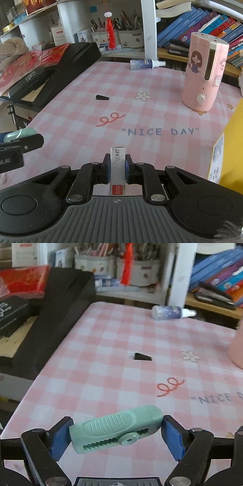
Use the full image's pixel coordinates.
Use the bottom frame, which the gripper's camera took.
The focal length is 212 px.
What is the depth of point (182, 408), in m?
0.293
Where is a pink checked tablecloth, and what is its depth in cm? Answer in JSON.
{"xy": [118, 343], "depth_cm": 40.1}
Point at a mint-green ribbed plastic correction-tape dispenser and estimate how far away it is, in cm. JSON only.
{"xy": [118, 432], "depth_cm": 12.2}
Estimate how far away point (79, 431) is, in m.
0.122
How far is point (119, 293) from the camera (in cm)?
60.4
